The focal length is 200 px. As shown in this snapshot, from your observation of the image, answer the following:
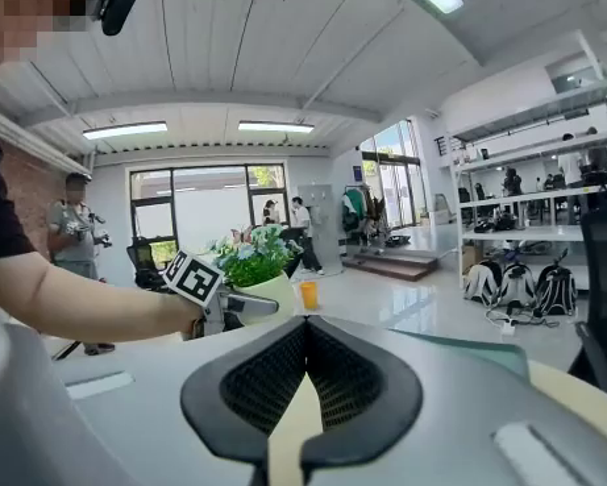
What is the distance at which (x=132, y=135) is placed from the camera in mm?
2538

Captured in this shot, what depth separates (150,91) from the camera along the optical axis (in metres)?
1.677

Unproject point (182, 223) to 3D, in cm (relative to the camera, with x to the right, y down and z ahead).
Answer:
(-264.3, -38.3, 395.4)

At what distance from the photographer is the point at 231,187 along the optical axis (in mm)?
4297

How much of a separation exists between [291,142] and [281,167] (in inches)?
27.04

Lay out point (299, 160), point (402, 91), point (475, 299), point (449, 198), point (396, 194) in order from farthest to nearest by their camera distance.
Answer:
point (449, 198)
point (396, 194)
point (299, 160)
point (402, 91)
point (475, 299)

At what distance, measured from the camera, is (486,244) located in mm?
2308

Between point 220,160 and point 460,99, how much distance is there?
852.4 centimetres

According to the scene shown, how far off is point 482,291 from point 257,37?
3.353 metres

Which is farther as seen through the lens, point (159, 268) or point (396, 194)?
point (396, 194)

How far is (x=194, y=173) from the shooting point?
3.946 metres

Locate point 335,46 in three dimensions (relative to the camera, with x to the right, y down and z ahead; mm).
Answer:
(337, -2089, 1529)

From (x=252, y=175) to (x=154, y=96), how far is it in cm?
279.3

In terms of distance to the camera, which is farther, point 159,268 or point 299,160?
point 299,160

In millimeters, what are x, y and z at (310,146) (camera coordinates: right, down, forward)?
(163, -2420, 4654)

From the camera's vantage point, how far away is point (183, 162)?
374.8 centimetres

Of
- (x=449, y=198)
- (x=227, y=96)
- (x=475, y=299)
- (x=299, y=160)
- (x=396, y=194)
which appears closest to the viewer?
(x=475, y=299)

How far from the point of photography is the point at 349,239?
512.5cm

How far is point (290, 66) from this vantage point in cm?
180.5

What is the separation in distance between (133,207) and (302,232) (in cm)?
427.0

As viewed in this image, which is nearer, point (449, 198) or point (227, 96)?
point (227, 96)

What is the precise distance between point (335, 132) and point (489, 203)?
3343 millimetres

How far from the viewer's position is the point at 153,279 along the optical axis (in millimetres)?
2808
